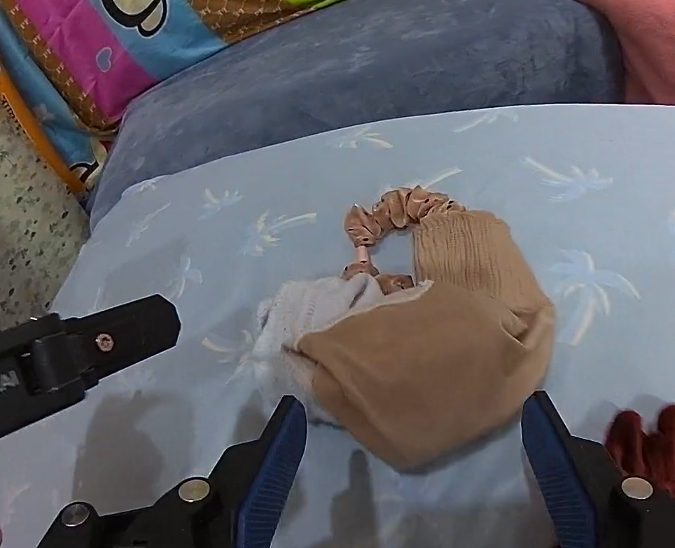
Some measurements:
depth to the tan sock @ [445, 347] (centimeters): 13.1
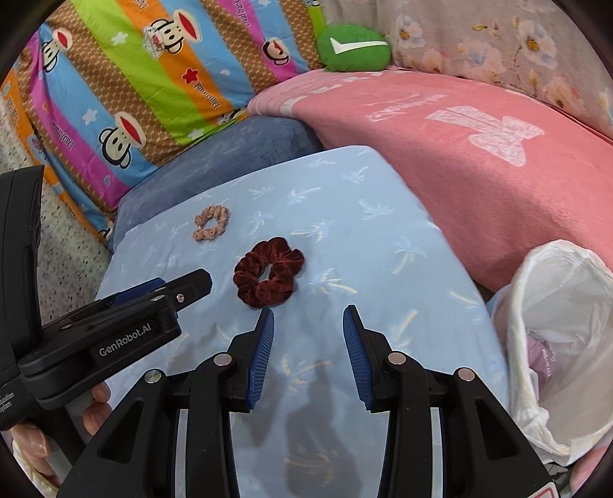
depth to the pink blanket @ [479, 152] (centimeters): 26.2
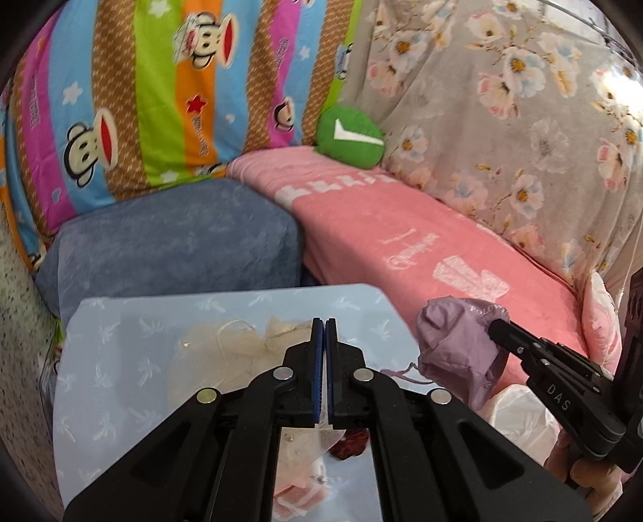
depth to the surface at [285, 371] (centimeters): 7.7
